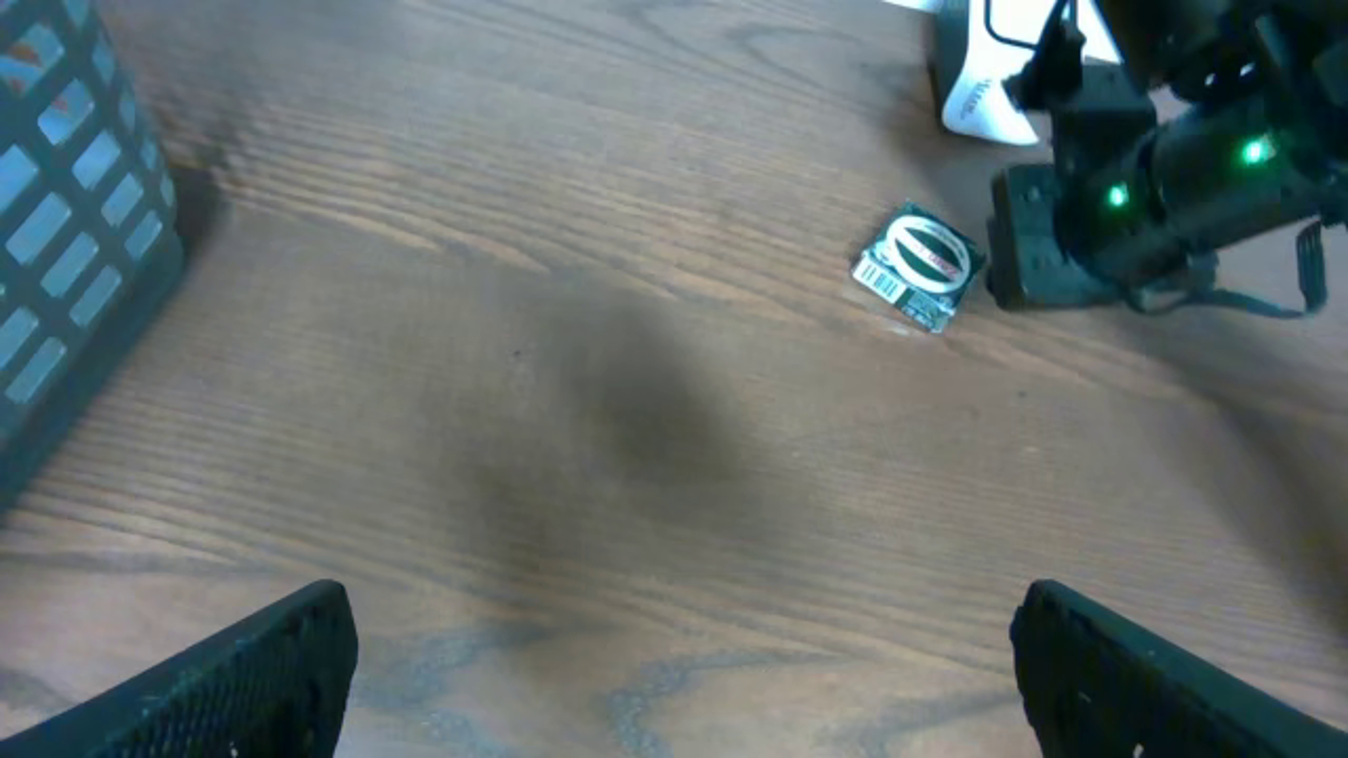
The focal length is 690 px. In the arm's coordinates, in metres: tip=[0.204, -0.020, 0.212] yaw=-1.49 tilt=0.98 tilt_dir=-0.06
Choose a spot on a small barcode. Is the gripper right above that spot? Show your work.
Small barcode: at (881, 283)
Going straight down, the gripper lands at: (568, 710)
Offset right in the image ≈ 0.171 m
Offset up in the image ≈ 0.240 m
Image right, in the arm's axes = (cos(yaw), sin(yaw)) = (cos(-1.49), sin(-1.49)) = (0.081, -0.997)
Image up, in the arm's axes = (-sin(yaw), cos(yaw)) = (0.997, 0.081)
Move = offset right × image right + offset up × image up = 0.171 × (0.081, -0.997) + 0.240 × (0.997, 0.081) = (0.253, -0.151) m
Goal = tip + move = (0.204, -0.020) + (0.253, -0.151) = (0.457, -0.171) m
Length of the move = √(0.253² + (-0.151)²) = 0.295 m
Lined up (within 0.02 m)? 0.295 ≥ 0.02, so no
